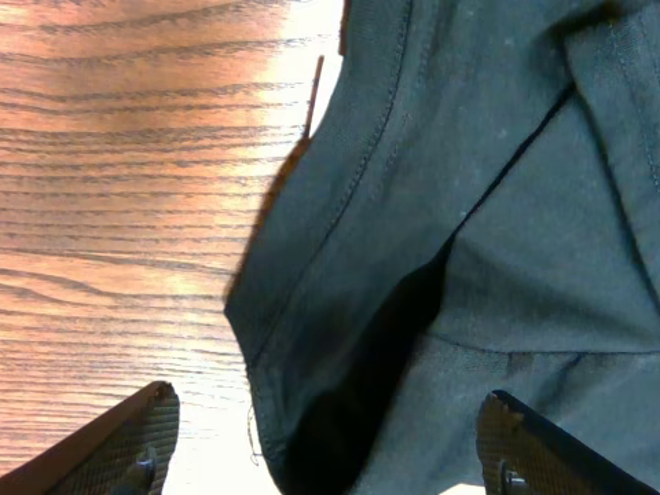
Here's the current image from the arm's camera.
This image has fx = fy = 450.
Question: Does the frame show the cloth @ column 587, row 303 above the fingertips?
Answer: yes

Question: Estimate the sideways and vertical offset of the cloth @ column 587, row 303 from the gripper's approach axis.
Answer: right: 0.102 m, down: 0.024 m

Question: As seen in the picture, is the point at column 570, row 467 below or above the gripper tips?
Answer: below

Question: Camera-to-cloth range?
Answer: around 0.176 m

